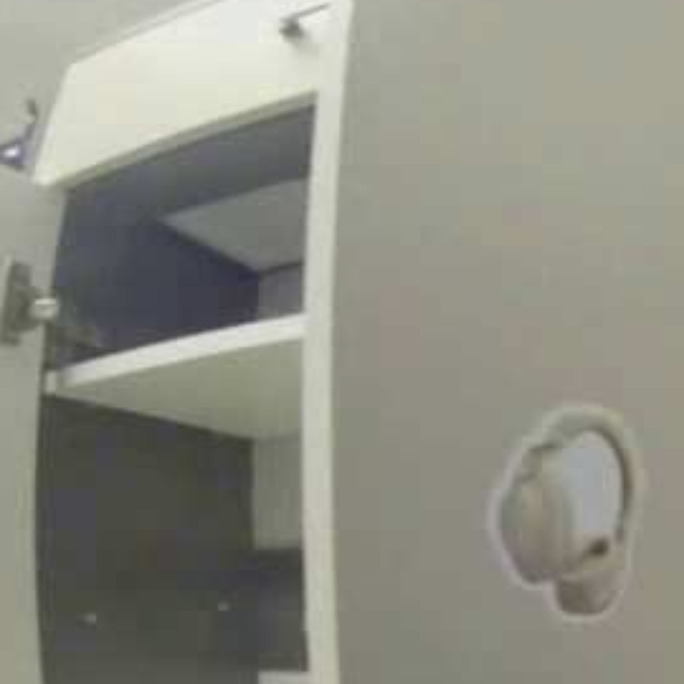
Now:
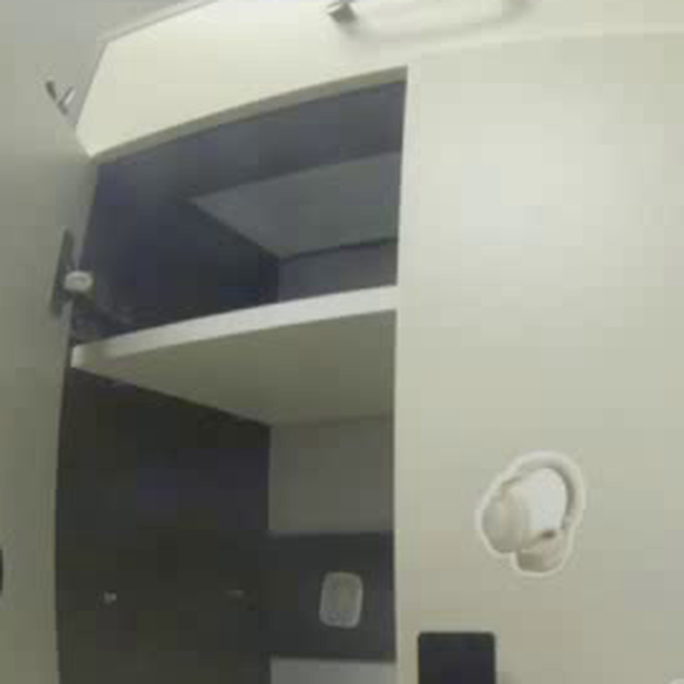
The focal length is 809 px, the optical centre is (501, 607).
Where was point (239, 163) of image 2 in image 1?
[203, 182]
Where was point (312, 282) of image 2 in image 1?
[274, 301]
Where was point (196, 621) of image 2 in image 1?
[181, 636]
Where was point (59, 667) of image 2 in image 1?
out of view
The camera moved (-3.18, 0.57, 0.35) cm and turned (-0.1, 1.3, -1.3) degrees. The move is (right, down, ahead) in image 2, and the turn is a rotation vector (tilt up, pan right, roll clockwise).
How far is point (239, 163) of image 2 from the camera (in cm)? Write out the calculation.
Match in image 1: (203, 182)
Lens distortion: too large to triangulate
Depth ≈ 45.7 cm
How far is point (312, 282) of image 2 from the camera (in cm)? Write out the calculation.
Match in image 1: (274, 301)
Lens distortion: too large to triangulate
Depth ≈ 66.4 cm
